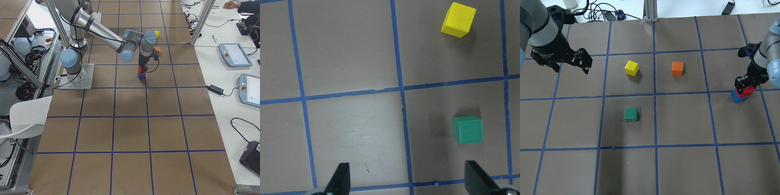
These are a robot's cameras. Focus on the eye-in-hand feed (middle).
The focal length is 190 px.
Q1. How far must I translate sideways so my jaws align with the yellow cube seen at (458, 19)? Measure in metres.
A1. Right by 0.123 metres.

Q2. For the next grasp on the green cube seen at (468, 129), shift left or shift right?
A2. Right.

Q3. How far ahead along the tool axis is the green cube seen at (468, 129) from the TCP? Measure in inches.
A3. About 9.4 inches.

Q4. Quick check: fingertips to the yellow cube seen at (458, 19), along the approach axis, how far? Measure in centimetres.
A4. About 24.6 centimetres.

